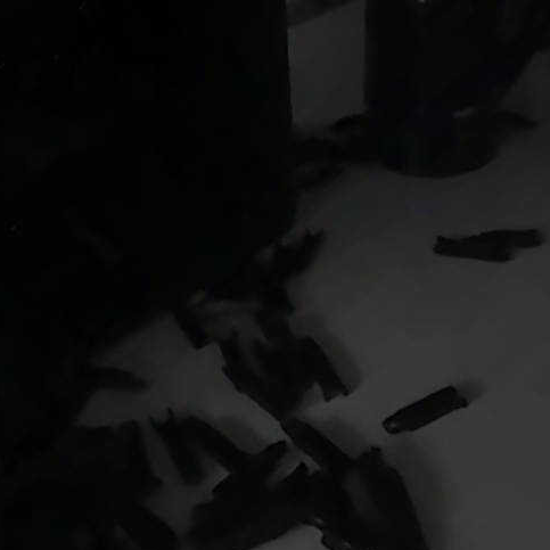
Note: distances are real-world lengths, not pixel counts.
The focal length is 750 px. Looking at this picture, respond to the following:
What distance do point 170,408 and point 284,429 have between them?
0.09 meters

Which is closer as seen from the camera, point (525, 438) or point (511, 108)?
point (525, 438)

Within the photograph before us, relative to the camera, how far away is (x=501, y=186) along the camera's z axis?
0.80 m

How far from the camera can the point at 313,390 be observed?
585 millimetres

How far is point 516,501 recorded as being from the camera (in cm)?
52.0

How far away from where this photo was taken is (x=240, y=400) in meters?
0.57

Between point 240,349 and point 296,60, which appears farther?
point 296,60

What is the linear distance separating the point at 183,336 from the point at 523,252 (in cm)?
32.0

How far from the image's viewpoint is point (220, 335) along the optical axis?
63.3 cm

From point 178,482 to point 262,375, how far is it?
4.50 inches

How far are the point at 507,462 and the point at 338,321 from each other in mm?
170

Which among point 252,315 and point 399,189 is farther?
point 399,189

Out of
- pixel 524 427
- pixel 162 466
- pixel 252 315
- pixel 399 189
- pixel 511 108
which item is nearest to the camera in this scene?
pixel 162 466

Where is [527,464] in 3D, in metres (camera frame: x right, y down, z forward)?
(0.179, 0.133, 0.555)

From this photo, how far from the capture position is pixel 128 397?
57.6 cm

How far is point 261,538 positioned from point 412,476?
11.0cm

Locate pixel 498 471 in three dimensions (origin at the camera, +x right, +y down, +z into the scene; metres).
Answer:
(0.151, 0.134, 0.532)

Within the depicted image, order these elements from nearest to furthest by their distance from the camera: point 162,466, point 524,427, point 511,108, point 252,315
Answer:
point 162,466 → point 524,427 → point 252,315 → point 511,108

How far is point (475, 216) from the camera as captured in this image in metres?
0.74

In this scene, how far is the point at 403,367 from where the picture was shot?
0.61 meters

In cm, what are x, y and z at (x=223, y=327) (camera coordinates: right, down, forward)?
(-4.4, 4.4, 63.4)

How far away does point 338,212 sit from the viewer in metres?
0.73

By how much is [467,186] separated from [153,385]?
0.40 metres
